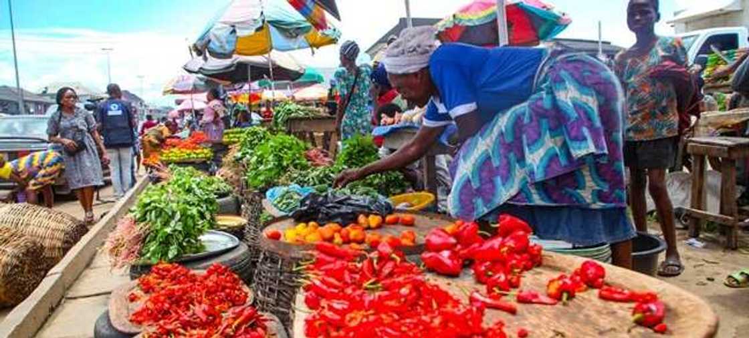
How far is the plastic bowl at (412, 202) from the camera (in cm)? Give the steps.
Edge pixels: (391, 202), (435, 196)
Physical size ≈ 32.4 cm
Size in pixels = sqrt((435 - 391)^2 + (202 - 196)^2) = 44 px
Focal length ≈ 580 px
Distance from the camera = focal length * physical size / size in pixels = 580 * 32.4 / 44 = 427.1 cm
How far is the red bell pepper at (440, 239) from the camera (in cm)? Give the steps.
Edge pixels: (423, 241), (457, 241)
Physical size ≈ 12.9 cm
Size in pixels = 457 - 423 = 34 px
Distance from the camera = focal length * physical size / size in pixels = 580 * 12.9 / 34 = 220.1 cm
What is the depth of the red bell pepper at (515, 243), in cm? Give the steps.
Edge pixels: (503, 242), (530, 242)
Physical size ≈ 10.1 cm
Size in pixels = 530 - 503 = 27 px
Distance from the camera = focal length * physical size / size in pixels = 580 * 10.1 / 27 = 217.0 cm
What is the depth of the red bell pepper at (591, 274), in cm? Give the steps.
Edge pixels: (580, 264), (604, 283)
Physical size ≈ 10.2 cm
Size in pixels = sqrt((604 - 580)^2 + (283 - 264)^2) = 31 px
Distance from the camera = focal length * physical size / size in pixels = 580 * 10.2 / 31 = 190.8 cm
